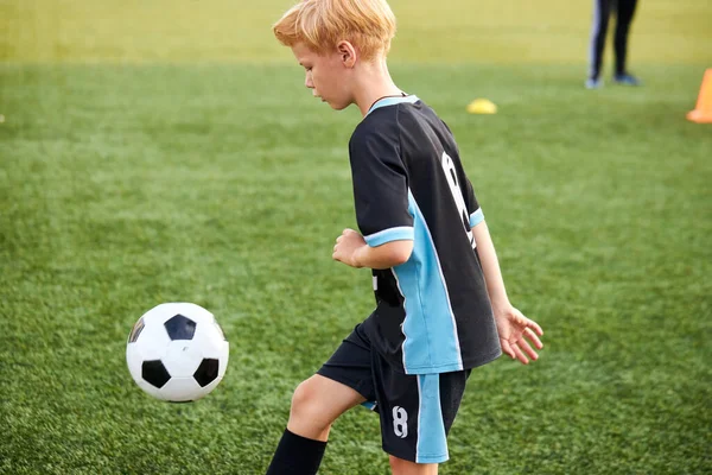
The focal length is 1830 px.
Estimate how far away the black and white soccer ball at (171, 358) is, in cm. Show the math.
Opposite edges: (125, 352), (229, 352)
Physical size ≈ 29.6 cm
Size in the image = 229 − 125 = 104 px
Depth = focal length × physical size / size in the image = 1830 × 29.6 / 104 = 520.8 cm
